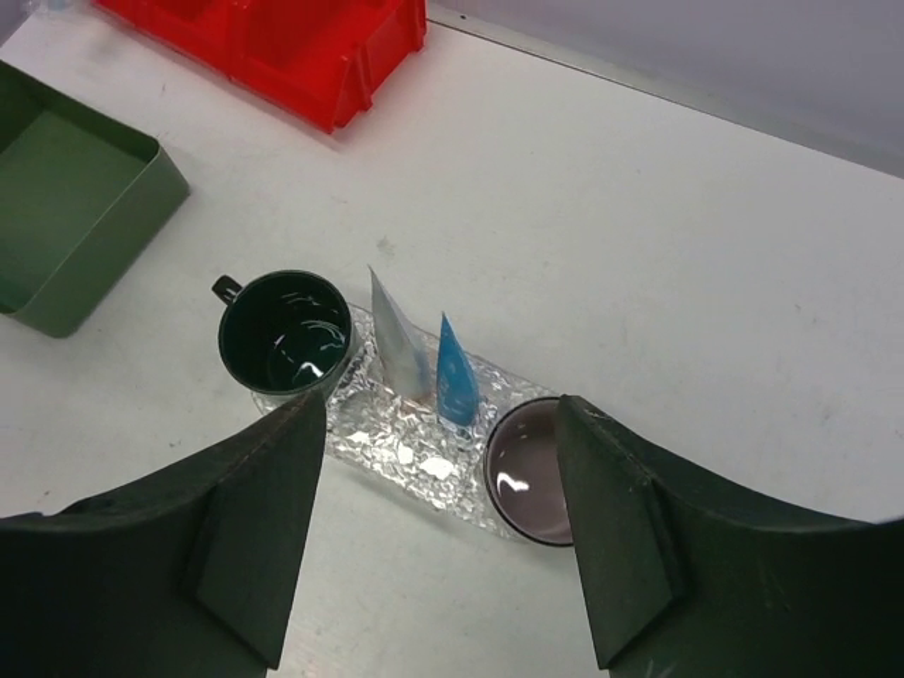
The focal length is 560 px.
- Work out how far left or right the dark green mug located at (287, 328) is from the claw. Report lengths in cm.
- left 12.6 cm
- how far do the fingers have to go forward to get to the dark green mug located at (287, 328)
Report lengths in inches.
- 8.3 in
